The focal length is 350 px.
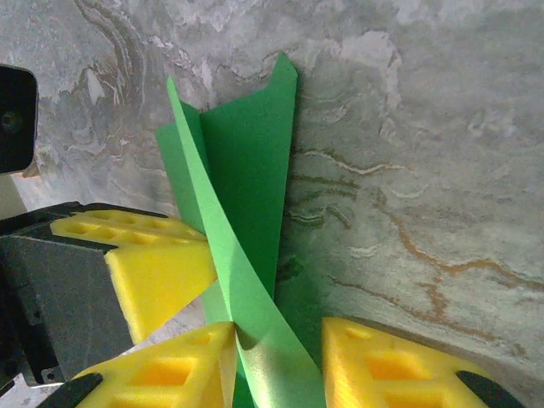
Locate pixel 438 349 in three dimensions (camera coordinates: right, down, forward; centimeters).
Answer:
(4.0, 3.5, 8.3)

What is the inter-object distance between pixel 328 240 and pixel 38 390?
77.5cm

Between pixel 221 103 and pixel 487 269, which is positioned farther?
pixel 221 103

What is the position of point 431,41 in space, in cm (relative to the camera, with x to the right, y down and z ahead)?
(3.0, -3.1, 6.5)

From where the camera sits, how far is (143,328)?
118 mm

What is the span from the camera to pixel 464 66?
0.062 m

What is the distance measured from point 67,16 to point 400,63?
0.193 m

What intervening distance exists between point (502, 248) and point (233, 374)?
0.070 metres

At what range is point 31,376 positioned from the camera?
134 mm

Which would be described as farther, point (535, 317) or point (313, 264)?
point (313, 264)

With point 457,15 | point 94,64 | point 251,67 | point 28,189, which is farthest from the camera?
point 28,189

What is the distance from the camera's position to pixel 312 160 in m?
0.094

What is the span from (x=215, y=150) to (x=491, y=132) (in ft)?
0.266

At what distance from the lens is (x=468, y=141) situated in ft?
0.215

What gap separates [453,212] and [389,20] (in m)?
0.041

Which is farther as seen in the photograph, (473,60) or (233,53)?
(233,53)

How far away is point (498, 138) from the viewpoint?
0.202ft

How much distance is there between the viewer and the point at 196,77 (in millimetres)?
120

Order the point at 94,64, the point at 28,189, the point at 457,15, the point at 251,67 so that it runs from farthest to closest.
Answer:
the point at 28,189
the point at 94,64
the point at 251,67
the point at 457,15

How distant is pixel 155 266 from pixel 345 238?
0.067 metres

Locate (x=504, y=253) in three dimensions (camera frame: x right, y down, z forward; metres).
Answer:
(0.046, 0.010, 0.066)

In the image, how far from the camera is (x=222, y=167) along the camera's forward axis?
11.7 centimetres

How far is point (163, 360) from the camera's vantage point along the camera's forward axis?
7.1 cm
